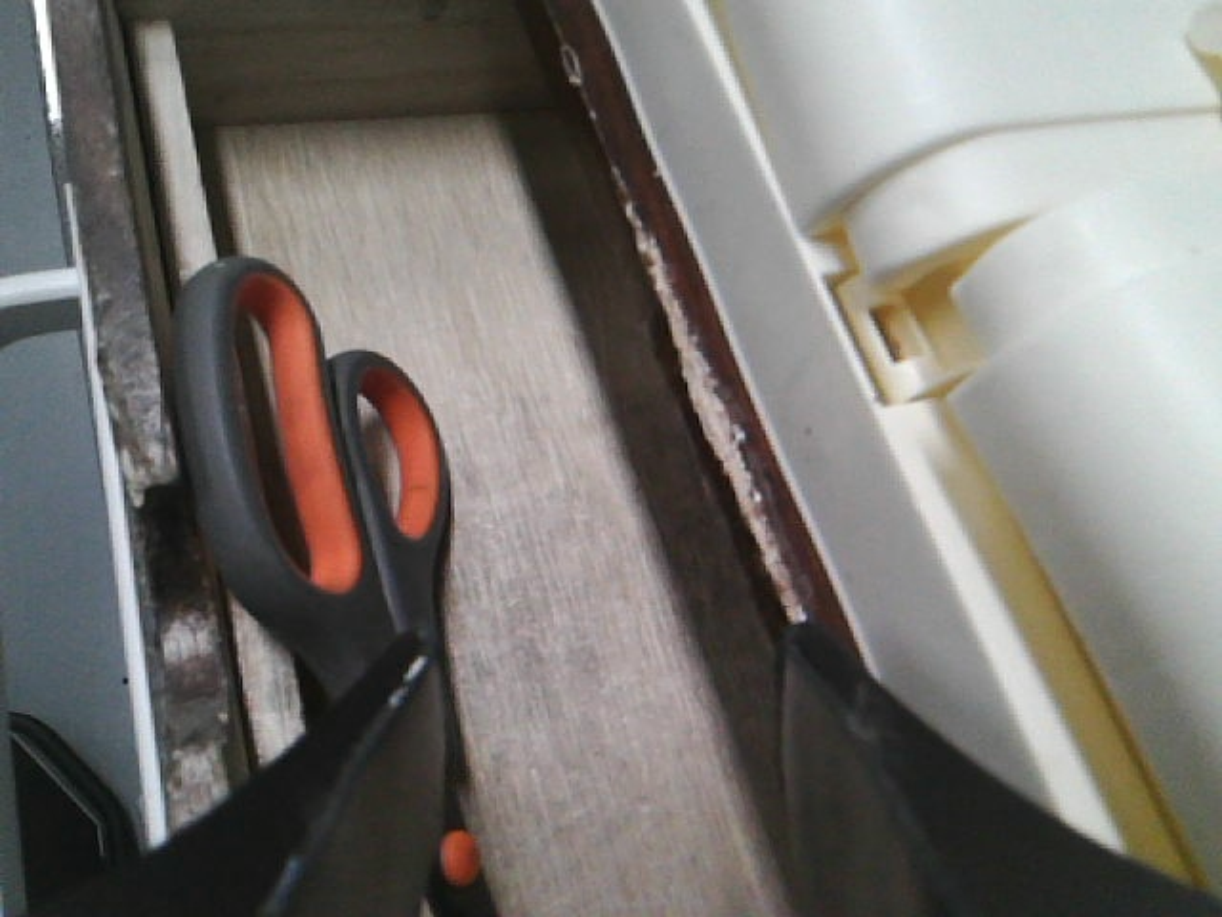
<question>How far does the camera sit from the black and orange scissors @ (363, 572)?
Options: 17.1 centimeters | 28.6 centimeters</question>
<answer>17.1 centimeters</answer>
